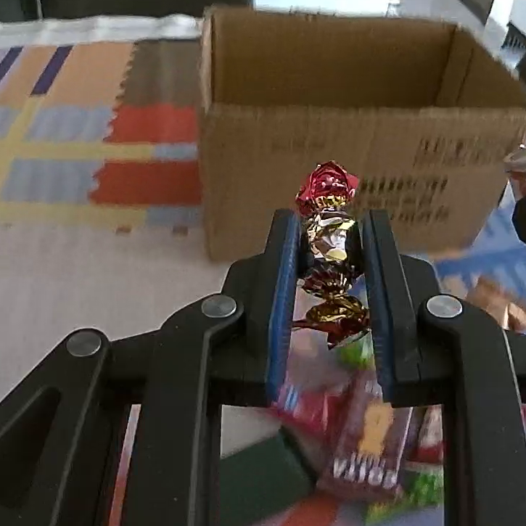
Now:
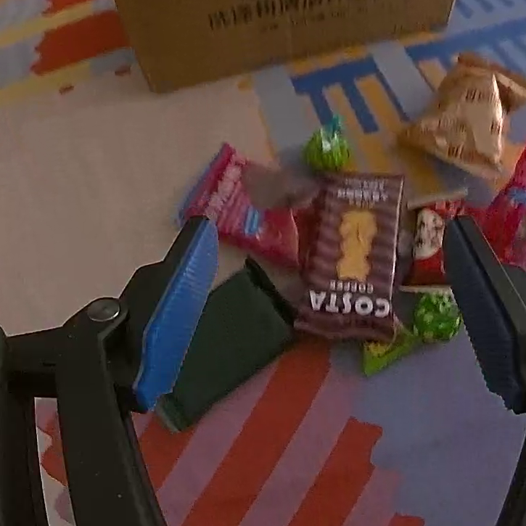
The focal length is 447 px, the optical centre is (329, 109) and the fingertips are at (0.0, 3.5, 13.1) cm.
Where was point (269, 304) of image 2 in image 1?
[296, 463]
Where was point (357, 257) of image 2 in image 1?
[375, 439]
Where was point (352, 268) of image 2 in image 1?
[370, 446]
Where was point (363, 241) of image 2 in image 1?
[381, 427]
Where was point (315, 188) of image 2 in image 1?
[346, 379]
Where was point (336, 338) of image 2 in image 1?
[347, 497]
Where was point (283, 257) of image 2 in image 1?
[313, 430]
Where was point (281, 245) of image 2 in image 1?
[313, 421]
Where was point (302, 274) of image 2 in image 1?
[328, 444]
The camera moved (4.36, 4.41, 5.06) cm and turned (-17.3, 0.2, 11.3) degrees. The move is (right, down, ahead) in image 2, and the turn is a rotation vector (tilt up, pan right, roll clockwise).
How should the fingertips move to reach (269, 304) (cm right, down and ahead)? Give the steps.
Match in image 1: (296, 463)
Lens distortion: too large to triangulate
Estimated depth ≈ 20.2 cm
Right of the camera ≈ -2.9 cm
Down from the camera ≈ 9.5 cm
Offset = (right, down, depth) - fingertips = (-2.9, 9.5, 20.2) - (0.0, 3.5, 13.1) = (-2.9, 6.0, 7.1) cm
Would closing now pinch that exact spot? no
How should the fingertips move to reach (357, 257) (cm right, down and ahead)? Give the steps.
Match in image 1: (375, 439)
Lens distortion: too large to triangulate
Estimated depth ≈ 20.8 cm
Right of the camera ≈ 1.4 cm
Down from the camera ≈ 7.2 cm
Offset = (right, down, depth) - fingertips = (1.4, 7.2, 20.8) - (0.0, 3.5, 13.1) = (1.4, 3.7, 7.7) cm
Would closing now pinch that exact spot? no
